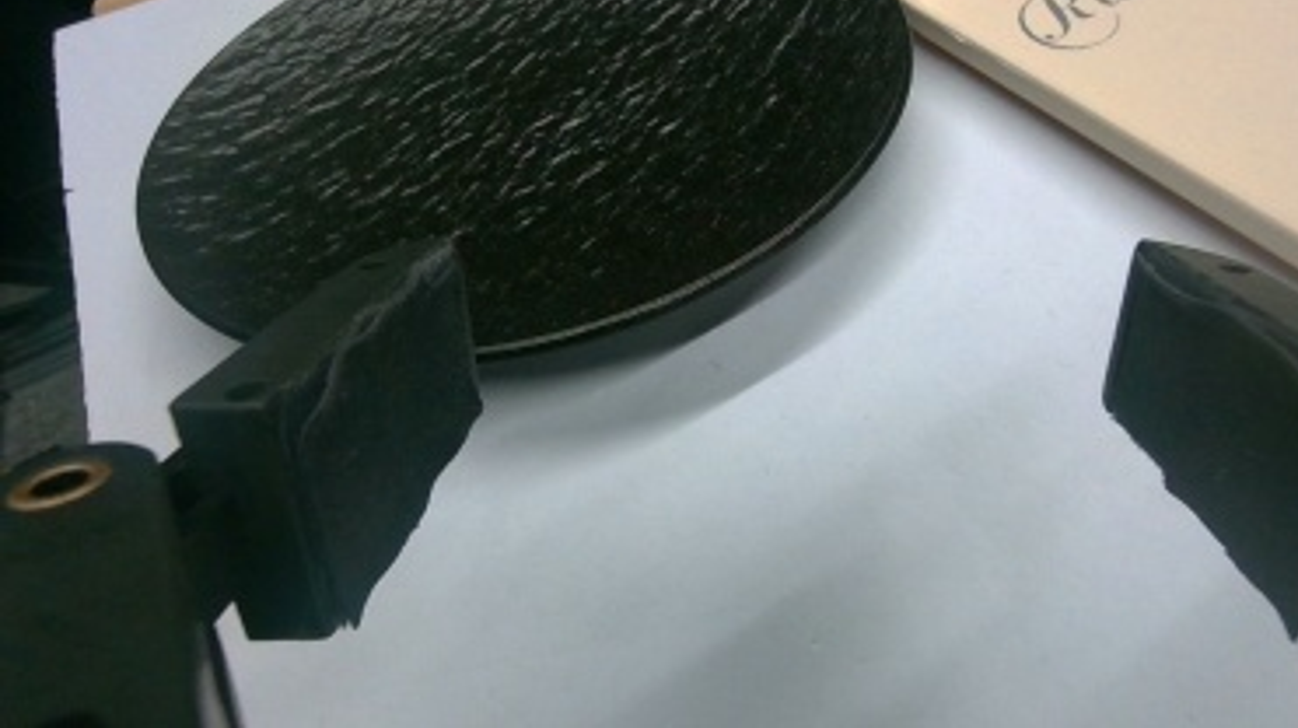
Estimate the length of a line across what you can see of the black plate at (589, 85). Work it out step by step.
Physical span ≈ 20.0 cm
Opposite edges: (141, 234), (903, 26)
Apparent span = √((903 − 141)² + (234 − 26)²) = 790 px
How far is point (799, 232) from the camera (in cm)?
16.3
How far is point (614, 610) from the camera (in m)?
0.128
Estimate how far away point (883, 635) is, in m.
0.121
